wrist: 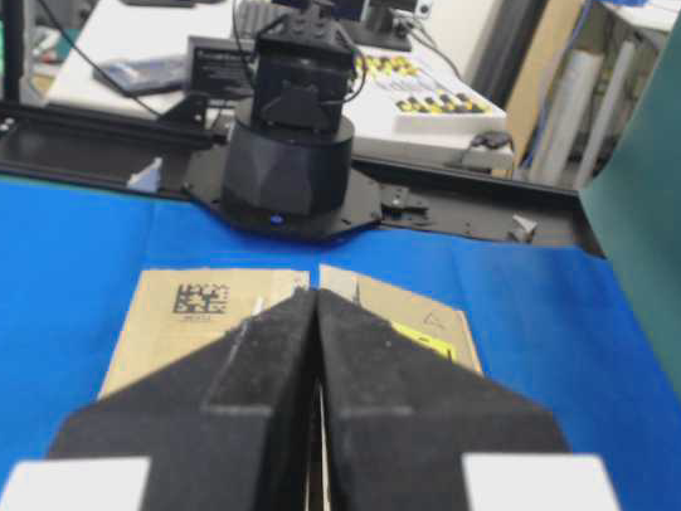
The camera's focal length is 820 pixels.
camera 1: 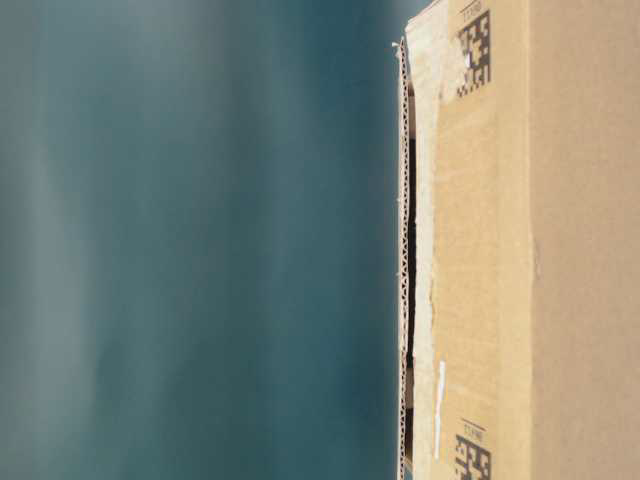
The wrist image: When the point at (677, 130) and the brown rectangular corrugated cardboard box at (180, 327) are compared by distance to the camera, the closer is the brown rectangular corrugated cardboard box at (180, 327).
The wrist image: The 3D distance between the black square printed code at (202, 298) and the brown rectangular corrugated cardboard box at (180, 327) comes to 3 cm.
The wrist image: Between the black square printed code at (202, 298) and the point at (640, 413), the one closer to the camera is the black square printed code at (202, 298).
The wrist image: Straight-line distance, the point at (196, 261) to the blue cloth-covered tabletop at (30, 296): 15 cm.
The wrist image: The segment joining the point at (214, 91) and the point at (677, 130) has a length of 60 cm.
